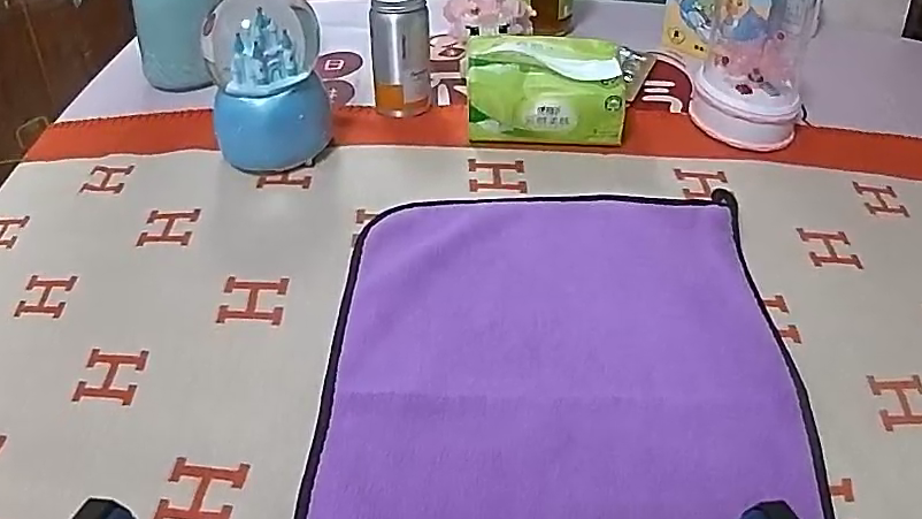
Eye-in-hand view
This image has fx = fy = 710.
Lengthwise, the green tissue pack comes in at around 5.3 inches.
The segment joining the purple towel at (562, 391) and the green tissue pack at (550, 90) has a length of 10.7 inches.
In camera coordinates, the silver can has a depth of 22.6 inches.
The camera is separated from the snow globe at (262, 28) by 20.6 inches.
